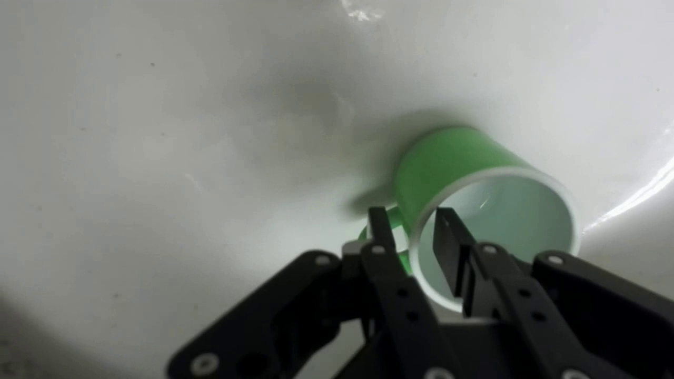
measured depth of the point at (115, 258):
175 mm
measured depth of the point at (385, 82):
206 mm
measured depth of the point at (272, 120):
203 mm
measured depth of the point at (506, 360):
83 mm
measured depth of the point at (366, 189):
231 mm
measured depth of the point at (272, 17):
183 mm
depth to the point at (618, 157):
239 mm
